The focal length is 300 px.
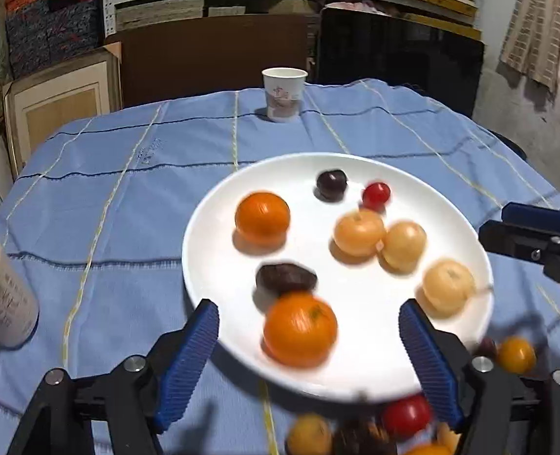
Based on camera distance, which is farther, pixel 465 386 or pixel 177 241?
pixel 177 241

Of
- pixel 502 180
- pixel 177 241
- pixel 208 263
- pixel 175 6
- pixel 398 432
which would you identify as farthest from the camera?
pixel 175 6

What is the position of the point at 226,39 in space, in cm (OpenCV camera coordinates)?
(-24.2, -79.4, 108.5)

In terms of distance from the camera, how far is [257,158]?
1.303ft

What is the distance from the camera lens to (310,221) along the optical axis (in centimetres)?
28.7

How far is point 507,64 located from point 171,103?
161.3 centimetres

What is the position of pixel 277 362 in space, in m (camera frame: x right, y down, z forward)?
(-0.003, 0.083, 0.172)

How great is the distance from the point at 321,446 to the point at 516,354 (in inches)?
5.93

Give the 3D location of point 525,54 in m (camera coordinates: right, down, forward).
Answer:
(1.175, -0.863, 0.916)

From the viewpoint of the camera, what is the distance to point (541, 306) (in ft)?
0.689

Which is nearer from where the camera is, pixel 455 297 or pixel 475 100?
pixel 455 297

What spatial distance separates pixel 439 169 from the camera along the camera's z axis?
0.392 m

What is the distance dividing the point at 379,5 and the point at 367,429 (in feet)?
5.425

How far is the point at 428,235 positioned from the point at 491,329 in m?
0.113

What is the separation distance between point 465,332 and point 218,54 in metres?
1.302

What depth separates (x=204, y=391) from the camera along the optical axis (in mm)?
174

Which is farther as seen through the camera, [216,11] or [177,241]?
[216,11]

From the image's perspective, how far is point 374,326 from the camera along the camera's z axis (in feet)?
0.673

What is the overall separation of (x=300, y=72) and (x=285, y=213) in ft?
1.095

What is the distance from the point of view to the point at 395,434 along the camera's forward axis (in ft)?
0.448

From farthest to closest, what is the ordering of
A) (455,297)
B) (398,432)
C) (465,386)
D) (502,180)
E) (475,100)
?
(475,100), (502,180), (455,297), (398,432), (465,386)

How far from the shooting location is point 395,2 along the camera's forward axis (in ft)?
3.563

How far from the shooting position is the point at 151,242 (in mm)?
273
